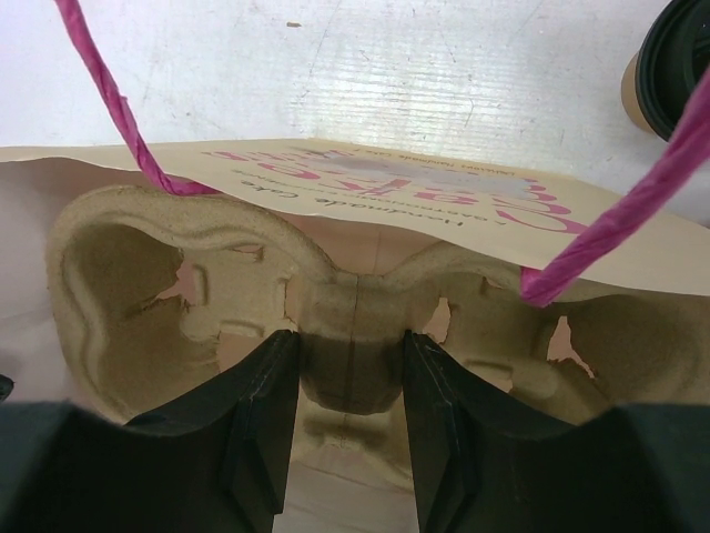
Where along the depth axis is the spot at pixel column 175, row 237, counting from the camera?

130 millimeters

How much farther into the scene does the spot at pixel column 57, row 51 lie than the spot at pixel column 533, row 369?

246 millimeters

Depth check: is the spot at pixel column 592, row 183 in front of the spot at pixel column 149, row 207 from the camera's point of view?

no

camera to the spot at pixel column 625, row 323 distance pls

134 millimeters

Where along the depth axis is the spot at pixel column 303, row 118, counting from the camera?

364 millimeters

